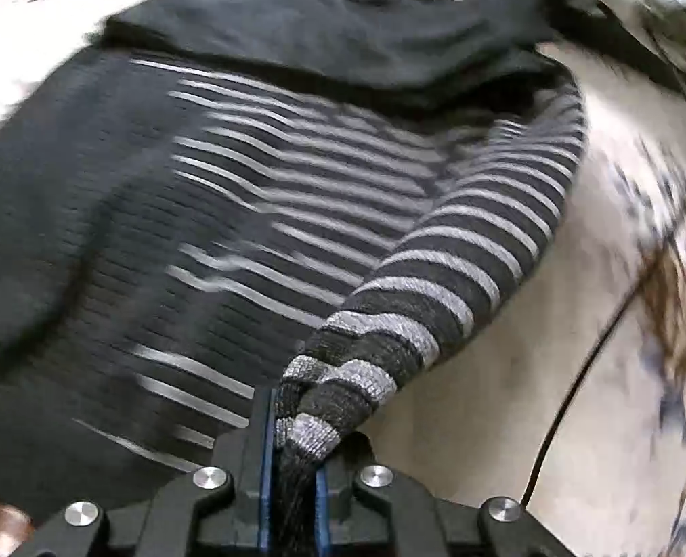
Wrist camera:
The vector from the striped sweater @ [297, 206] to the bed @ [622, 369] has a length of 10 inches.
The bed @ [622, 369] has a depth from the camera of 9 inches.
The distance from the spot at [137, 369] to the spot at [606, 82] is 25 inches.
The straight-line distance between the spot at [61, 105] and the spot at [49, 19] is 9 inches.
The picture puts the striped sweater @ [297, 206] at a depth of 10 inches.
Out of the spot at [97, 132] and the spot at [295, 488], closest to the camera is the spot at [295, 488].
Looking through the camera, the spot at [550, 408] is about 9 inches away.
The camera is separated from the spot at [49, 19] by 14 inches.
